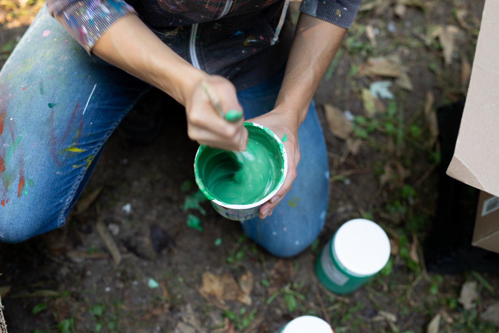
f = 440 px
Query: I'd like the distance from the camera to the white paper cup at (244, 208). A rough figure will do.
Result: 54 cm
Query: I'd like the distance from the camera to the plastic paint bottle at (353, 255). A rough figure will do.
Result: 76 cm
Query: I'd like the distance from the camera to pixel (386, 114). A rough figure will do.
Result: 108 cm
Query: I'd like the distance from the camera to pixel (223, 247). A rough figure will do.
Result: 90 cm
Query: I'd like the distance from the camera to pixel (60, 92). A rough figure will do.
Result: 68 cm
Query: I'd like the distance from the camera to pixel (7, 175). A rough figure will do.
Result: 65 cm
